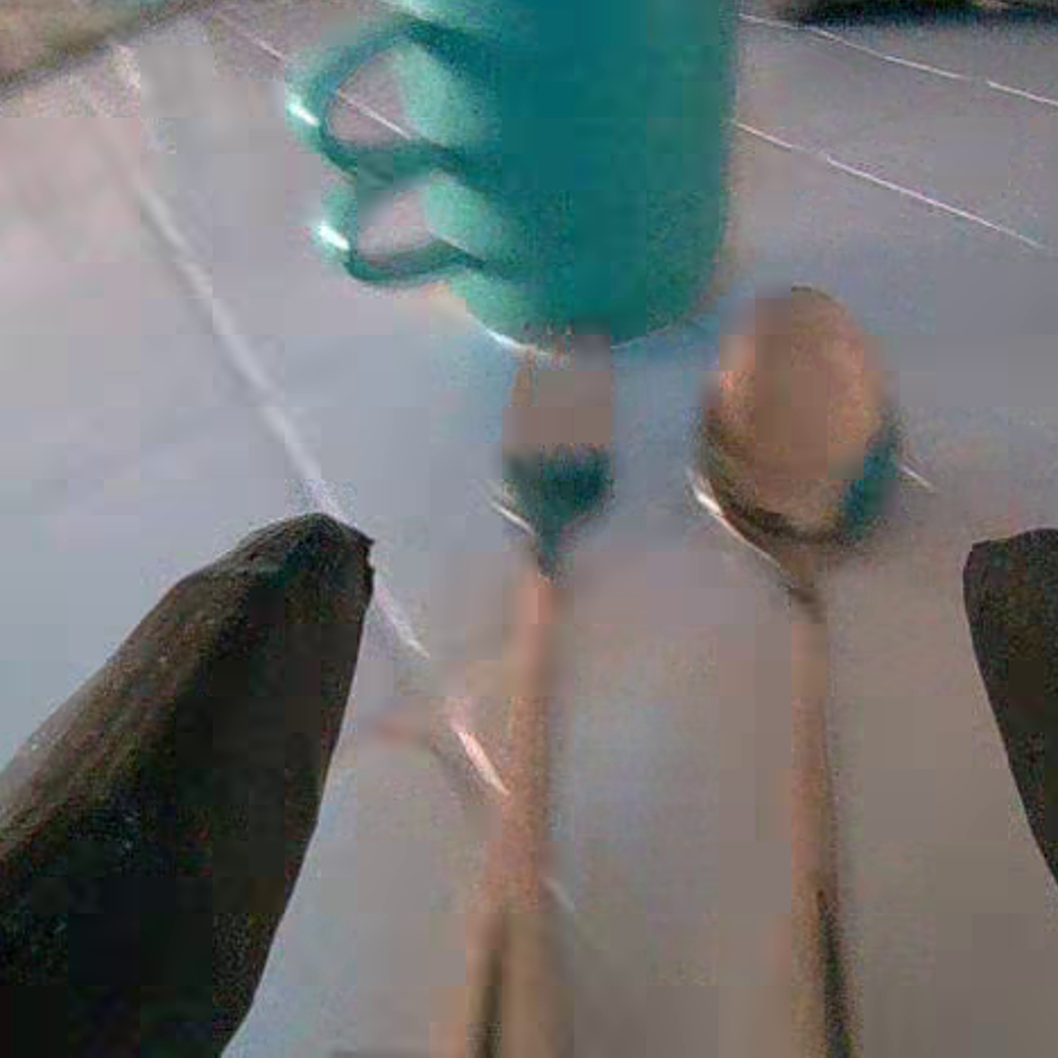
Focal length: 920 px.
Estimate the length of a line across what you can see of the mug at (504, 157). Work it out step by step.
Physical size ≈ 8.9 cm
Opposite edges: (326, 157), (726, 157)
Apparent size = 726 - 326 = 400 px
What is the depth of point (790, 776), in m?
0.13
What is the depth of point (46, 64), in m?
0.56
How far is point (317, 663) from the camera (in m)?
0.09
